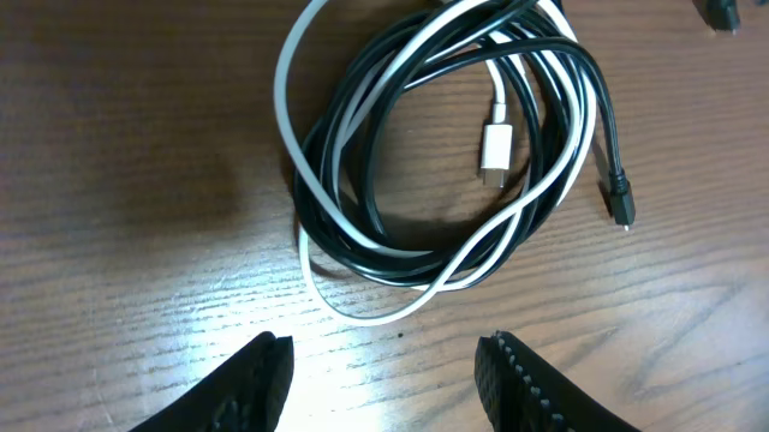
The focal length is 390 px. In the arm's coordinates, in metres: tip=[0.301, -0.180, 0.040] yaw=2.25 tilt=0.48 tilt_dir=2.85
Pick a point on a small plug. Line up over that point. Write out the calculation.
Small plug: at (620, 196)
Where the gripper would land: (328, 283)
Error right in the picture ≈ 0.134 m
Error up in the picture ≈ 0.028 m
Picture right, in the arm's axes = (cos(yaw), sin(yaw)) = (cos(2.25), sin(2.25)) = (-0.628, 0.778)
Picture up, in the arm's axes = (-sin(yaw), cos(yaw)) = (-0.778, -0.628)
Move = error right × picture right + error up × picture up = 0.134 × (-0.628, 0.778) + 0.028 × (-0.778, -0.628) = (-0.106, 0.087) m
Target = tip + move = (0.301, -0.180) + (-0.106, 0.087) = (0.195, -0.093) m
Distance to move = √((-0.106)² + 0.087²) = 0.137 m
Already lined up (within 0.02 m)? 0.137 ≥ 0.02, so no
